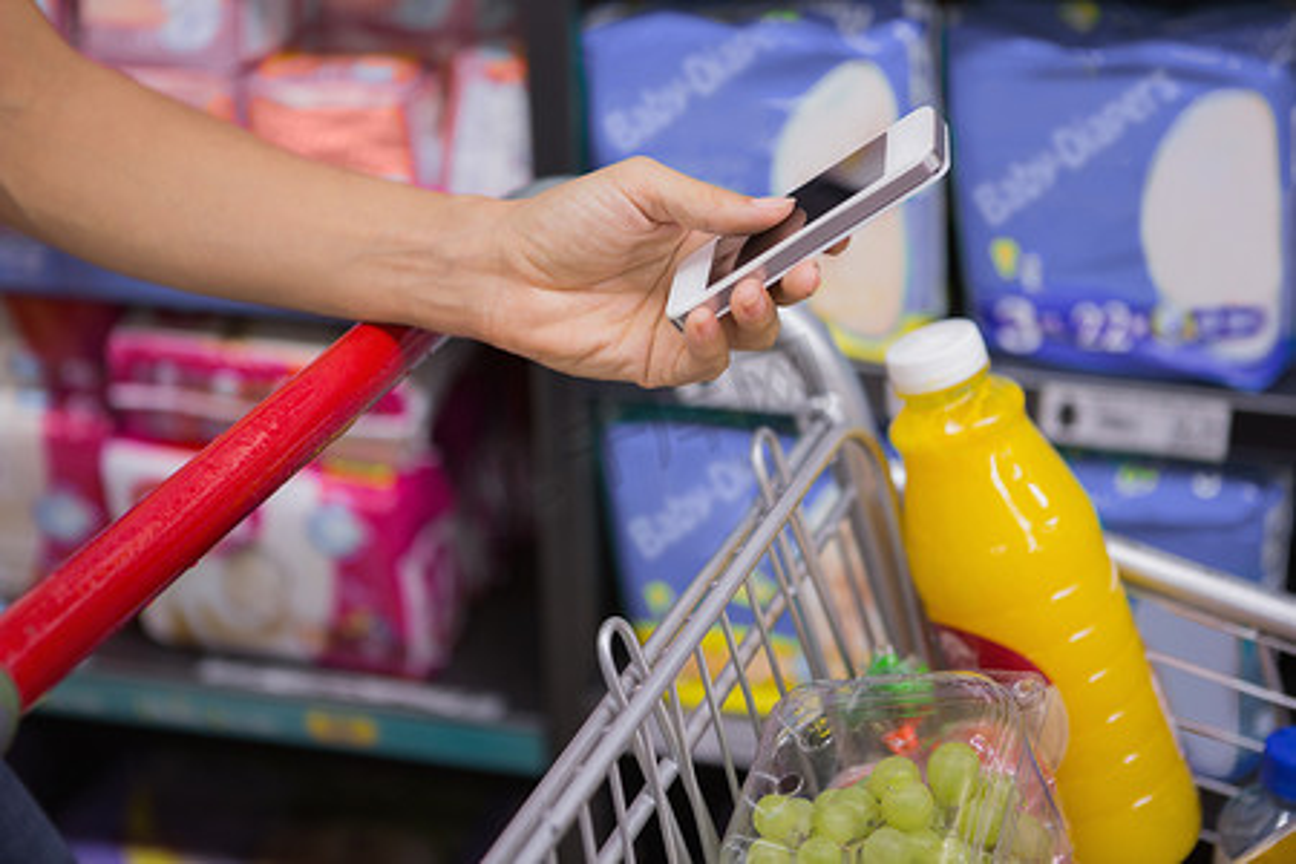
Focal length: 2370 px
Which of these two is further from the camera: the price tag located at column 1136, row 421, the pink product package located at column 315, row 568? the pink product package
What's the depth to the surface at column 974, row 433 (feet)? 3.1 ft
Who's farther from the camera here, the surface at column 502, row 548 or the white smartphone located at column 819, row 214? the surface at column 502, row 548
